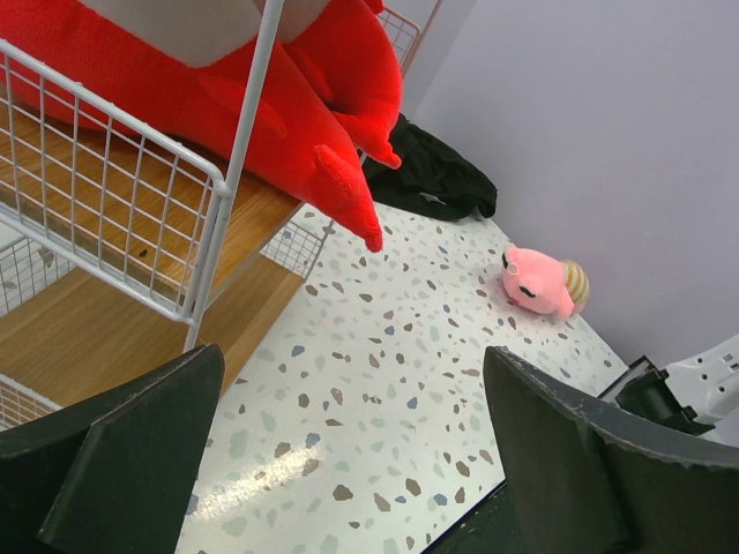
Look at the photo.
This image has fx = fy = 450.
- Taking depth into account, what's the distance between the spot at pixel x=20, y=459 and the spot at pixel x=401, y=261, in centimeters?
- ~64.3cm
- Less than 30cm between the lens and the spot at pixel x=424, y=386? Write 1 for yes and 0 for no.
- 0
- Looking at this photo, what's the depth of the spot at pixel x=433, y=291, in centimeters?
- The camera is 68.3cm from the spot at pixel x=433, y=291.
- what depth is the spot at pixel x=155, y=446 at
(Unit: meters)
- It's roughly 0.101m from the lens.
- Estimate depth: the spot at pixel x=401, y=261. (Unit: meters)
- 0.698m, roughly.
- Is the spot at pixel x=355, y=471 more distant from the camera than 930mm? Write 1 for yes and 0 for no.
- 0
